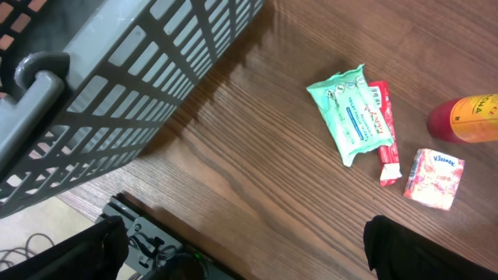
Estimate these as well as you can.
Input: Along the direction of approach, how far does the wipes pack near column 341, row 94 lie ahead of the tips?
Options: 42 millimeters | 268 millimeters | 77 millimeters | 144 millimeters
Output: 268 millimeters
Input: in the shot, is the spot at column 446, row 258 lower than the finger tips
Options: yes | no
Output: yes
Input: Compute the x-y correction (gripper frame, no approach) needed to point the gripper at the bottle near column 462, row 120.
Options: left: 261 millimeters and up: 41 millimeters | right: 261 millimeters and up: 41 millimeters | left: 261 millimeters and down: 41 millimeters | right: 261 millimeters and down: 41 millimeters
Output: right: 261 millimeters and down: 41 millimeters
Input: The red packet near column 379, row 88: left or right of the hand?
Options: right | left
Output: right
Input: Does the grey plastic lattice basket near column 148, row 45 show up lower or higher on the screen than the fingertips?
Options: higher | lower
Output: higher
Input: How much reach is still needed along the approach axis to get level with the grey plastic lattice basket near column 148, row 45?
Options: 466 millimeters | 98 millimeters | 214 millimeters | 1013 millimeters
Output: 98 millimeters
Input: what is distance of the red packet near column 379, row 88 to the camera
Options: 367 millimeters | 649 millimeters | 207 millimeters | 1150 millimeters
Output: 367 millimeters
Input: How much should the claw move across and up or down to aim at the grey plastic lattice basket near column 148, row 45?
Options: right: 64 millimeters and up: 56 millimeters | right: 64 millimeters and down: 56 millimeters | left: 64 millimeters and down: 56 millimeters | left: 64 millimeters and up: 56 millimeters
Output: left: 64 millimeters and up: 56 millimeters
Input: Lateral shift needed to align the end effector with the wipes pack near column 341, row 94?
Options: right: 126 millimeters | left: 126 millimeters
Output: right: 126 millimeters
